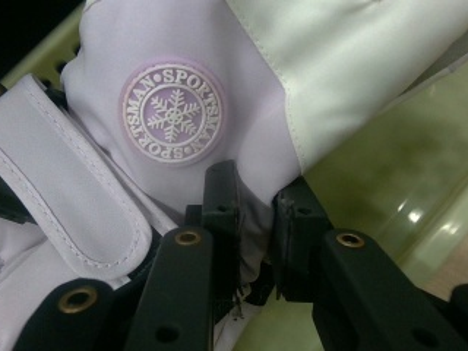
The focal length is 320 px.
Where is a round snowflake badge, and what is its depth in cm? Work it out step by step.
Position in the image: (173, 107)
Edge pixels: (123, 113), (223, 113)
Span in pixels = 223 - 123 = 100 px
Physical span ≈ 2.8 cm
Distance from the camera = focal length · physical span / span in pixels = 320 · 2.8 / 100 = 9.0 cm
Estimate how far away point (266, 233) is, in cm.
9.3
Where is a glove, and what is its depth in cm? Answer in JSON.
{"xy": [206, 82], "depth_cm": 8.5}
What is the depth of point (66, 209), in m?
0.086
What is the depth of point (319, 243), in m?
0.076
